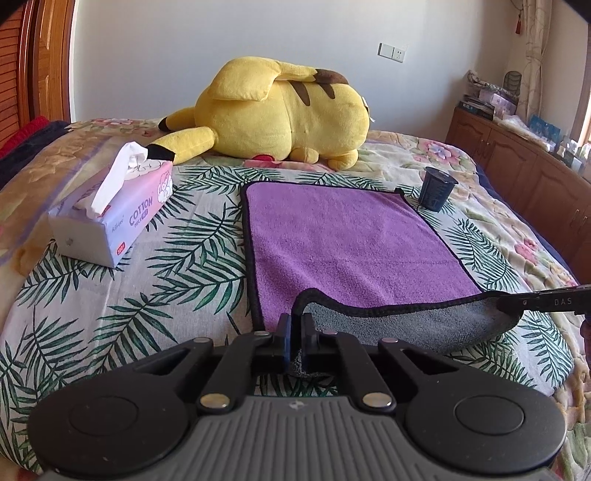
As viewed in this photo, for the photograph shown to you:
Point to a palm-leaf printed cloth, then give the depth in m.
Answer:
(177,252), 0.261 m

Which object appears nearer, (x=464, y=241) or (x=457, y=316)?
(x=457, y=316)

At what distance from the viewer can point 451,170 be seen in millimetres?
747

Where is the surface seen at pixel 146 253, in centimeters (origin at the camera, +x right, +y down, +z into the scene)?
(-15.6, -0.4, 25.1)

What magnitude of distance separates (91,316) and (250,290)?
146 millimetres

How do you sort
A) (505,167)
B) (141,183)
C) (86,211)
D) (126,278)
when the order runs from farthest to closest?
(505,167)
(141,183)
(126,278)
(86,211)

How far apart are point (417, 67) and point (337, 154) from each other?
1.339 metres

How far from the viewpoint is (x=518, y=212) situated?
3.565 feet

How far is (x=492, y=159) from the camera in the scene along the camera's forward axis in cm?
123.1

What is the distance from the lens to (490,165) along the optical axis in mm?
1254

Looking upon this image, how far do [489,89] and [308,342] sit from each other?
76.56 inches

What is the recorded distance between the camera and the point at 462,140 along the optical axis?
4.808 feet

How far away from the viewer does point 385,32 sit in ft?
3.699

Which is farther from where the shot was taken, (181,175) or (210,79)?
(210,79)

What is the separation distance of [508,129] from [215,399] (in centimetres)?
172.7

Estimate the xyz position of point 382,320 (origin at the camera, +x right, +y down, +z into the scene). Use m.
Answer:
(0.071, 0.053, 0.219)

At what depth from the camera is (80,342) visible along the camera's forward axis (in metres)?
0.158

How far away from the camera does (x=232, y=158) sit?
500 millimetres
